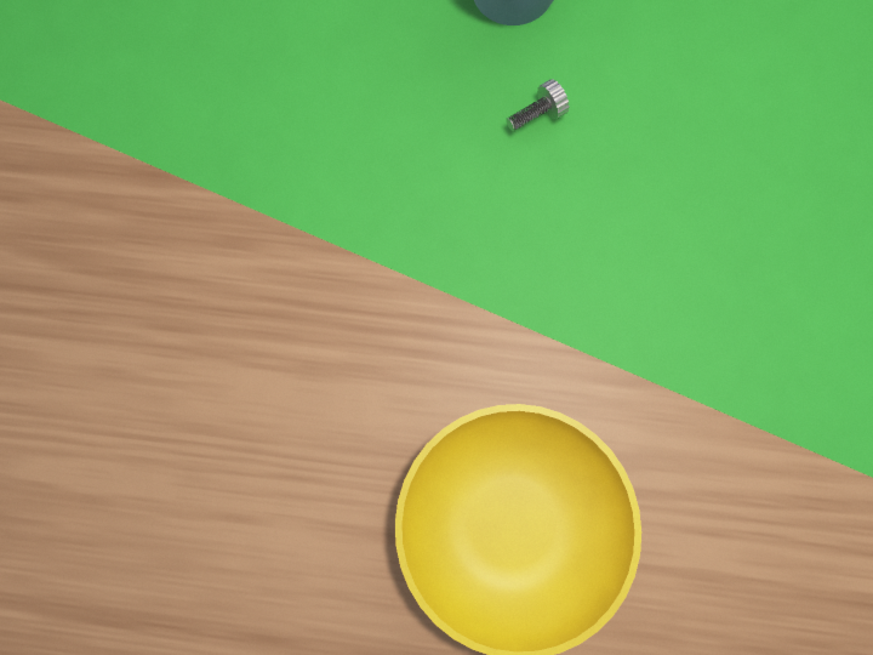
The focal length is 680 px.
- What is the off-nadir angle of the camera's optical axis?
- 11 deg.
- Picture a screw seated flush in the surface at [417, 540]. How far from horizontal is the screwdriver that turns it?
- 36 deg.
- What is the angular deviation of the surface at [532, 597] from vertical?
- 62 deg.
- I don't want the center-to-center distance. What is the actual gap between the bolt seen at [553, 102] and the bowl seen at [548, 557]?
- 5.6 inches.
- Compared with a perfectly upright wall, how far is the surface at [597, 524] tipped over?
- 50 deg.
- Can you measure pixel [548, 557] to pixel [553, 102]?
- 8.8 inches.
